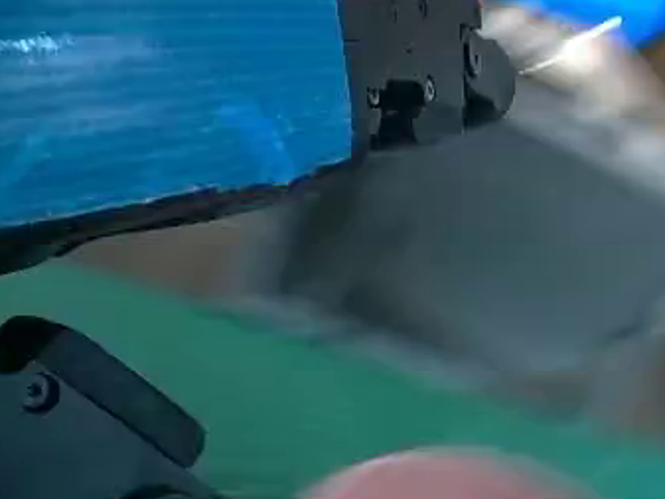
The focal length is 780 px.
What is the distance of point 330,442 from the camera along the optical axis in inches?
19.25

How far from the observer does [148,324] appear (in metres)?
0.521

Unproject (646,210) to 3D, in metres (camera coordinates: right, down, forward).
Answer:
(0.416, -0.052, 1.014)

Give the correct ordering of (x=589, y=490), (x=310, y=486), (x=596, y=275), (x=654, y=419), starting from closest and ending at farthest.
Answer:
1. (x=310, y=486)
2. (x=589, y=490)
3. (x=596, y=275)
4. (x=654, y=419)

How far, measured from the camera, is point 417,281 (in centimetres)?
120.8

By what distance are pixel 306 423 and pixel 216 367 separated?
7.0cm

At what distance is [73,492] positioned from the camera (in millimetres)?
85

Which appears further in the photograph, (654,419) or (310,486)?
(654,419)

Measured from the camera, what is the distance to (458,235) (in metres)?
1.143

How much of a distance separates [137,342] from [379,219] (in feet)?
2.377

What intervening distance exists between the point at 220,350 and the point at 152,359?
51 millimetres

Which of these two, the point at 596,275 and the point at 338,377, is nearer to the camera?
the point at 338,377

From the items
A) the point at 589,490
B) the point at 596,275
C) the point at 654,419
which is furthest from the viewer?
the point at 654,419

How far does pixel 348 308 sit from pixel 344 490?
37.94 inches

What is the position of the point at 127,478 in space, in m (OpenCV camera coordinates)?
(-0.024, 0.027, 0.089)

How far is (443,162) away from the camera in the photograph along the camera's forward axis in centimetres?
110.9

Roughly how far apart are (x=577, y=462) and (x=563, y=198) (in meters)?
0.553

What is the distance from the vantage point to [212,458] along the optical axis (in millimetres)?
439

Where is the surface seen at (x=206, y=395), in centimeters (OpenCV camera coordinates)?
(-7.9, 9.2, 48.2)

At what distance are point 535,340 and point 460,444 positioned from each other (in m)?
0.652

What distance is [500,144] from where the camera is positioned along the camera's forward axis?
41.98 inches

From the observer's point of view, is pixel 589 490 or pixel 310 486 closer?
pixel 310 486

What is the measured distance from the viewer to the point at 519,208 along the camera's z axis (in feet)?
3.572
